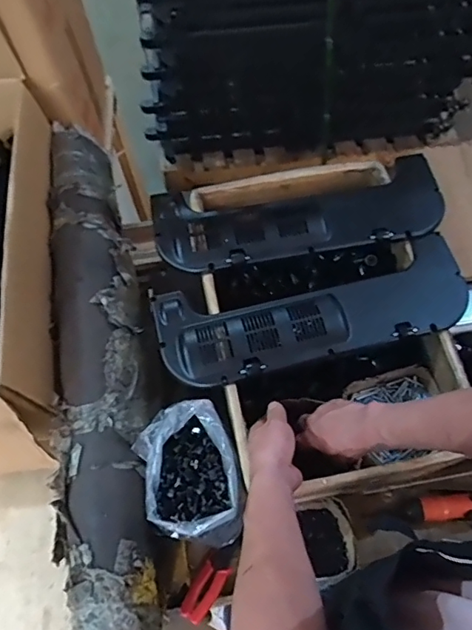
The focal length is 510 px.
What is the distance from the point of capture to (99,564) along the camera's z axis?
0.635 meters

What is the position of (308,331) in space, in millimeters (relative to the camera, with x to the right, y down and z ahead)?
(108, 24, 749)

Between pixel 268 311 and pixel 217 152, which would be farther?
pixel 217 152

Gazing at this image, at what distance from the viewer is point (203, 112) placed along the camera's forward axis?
1.914m

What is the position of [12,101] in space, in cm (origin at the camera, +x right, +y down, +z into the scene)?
(-38.2, -36.6, 92.1)

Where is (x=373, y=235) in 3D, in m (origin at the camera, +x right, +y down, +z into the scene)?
(0.218, -0.126, 0.808)

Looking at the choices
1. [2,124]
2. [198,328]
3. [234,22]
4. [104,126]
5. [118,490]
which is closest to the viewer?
[118,490]

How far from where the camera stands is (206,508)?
69.1 cm

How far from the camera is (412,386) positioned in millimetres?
850

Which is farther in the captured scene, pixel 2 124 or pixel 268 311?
pixel 2 124

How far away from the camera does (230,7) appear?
1.579 m

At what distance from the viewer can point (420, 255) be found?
2.631 ft

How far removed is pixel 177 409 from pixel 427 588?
423mm

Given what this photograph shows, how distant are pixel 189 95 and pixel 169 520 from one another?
5.222 feet

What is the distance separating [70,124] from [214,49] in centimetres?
92.5

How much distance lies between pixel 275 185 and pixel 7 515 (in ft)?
2.370

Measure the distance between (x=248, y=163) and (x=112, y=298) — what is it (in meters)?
1.230

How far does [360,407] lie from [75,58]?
34.02 inches

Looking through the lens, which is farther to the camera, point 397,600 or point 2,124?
point 2,124

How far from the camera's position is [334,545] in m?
0.791

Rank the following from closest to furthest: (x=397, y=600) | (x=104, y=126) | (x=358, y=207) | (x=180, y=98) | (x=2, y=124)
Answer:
(x=397, y=600) → (x=358, y=207) → (x=2, y=124) → (x=104, y=126) → (x=180, y=98)

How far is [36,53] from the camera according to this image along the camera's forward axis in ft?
2.837

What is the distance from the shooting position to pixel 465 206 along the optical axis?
35.56 inches
